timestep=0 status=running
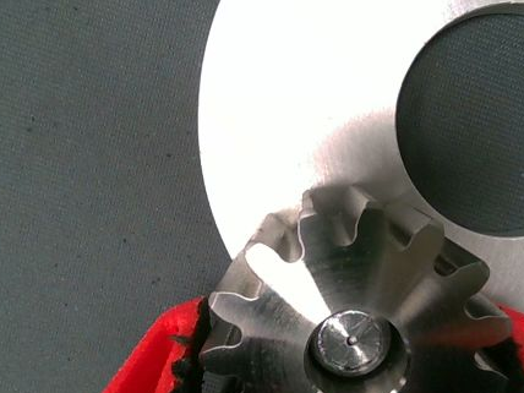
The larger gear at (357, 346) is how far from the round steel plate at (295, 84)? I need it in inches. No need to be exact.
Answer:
2 inches
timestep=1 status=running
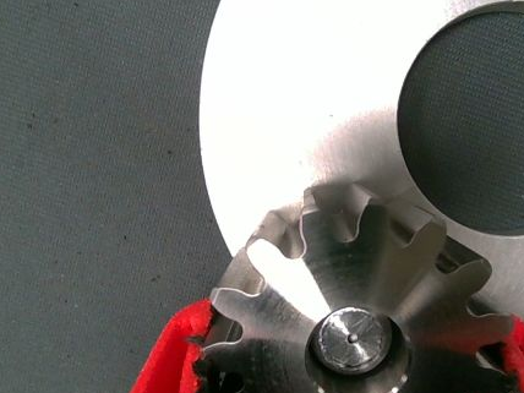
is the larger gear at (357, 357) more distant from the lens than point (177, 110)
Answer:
no
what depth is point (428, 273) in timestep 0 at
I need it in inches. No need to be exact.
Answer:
3 inches
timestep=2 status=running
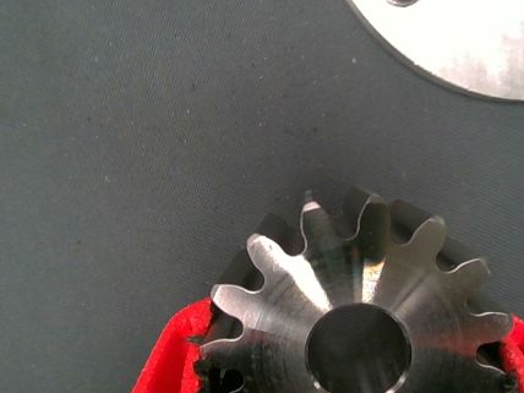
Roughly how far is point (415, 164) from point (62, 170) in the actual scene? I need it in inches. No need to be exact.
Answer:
4 inches
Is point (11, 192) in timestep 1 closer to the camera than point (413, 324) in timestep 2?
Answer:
no
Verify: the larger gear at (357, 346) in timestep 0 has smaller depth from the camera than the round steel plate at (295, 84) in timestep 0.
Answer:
yes
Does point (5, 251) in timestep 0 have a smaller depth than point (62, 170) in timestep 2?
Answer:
yes
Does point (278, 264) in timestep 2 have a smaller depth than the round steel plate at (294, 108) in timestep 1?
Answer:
yes
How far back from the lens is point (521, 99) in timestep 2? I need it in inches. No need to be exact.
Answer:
6 inches
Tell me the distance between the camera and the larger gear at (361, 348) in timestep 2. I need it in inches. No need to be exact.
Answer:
3 inches
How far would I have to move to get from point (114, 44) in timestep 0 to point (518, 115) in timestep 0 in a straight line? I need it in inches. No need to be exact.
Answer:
4 inches
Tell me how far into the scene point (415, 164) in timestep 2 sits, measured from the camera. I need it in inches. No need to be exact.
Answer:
6 inches
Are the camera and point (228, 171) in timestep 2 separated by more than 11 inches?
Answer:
no
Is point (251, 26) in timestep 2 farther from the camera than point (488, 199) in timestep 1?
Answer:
yes
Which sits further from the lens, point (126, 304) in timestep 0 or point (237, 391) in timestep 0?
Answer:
point (126, 304) in timestep 0
